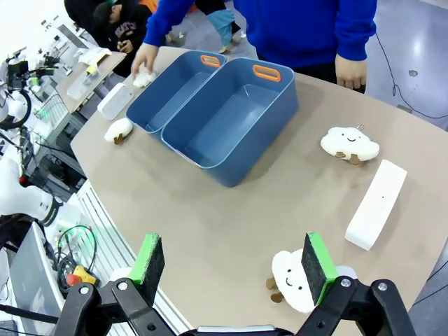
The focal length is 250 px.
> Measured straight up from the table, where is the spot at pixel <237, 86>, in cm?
1.9
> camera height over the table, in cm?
42.9
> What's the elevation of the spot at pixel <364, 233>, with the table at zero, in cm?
6.7
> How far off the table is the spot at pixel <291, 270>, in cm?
3.6
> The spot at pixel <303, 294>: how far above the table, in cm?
3.9
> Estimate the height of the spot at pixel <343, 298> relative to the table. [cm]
32.5
